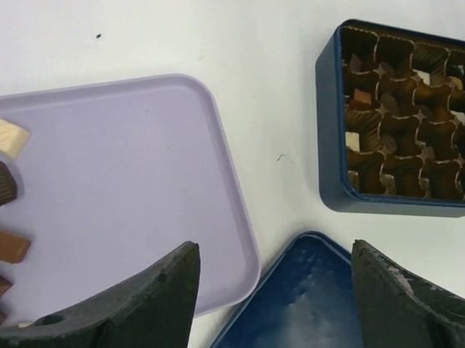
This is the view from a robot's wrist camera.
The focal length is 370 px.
Question: On which side should I place a label so it sits over the brown compartment insert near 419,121, right or left?
Answer: right

Question: Which side of the brown compartment insert is its far side from the gripper, left or right, as the camera sees it?
Answer: right

Question: The lilac tray near 123,170 lands on which side, right or left, if the image is flipped top-to-bottom?
Answer: left

